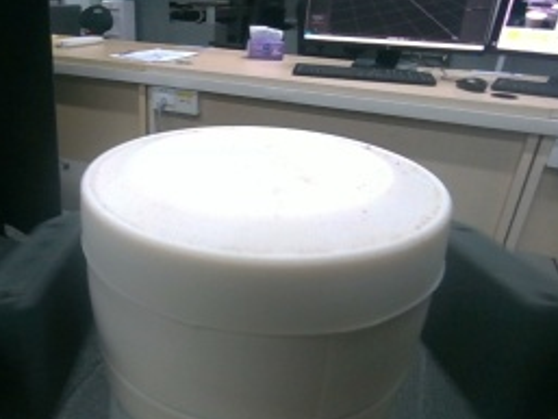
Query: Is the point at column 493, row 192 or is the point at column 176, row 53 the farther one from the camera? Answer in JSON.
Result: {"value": "point at column 176, row 53"}
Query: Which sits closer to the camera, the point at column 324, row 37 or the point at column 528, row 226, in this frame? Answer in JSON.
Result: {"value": "point at column 528, row 226"}
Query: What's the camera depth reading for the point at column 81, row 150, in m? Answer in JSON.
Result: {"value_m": 1.84}
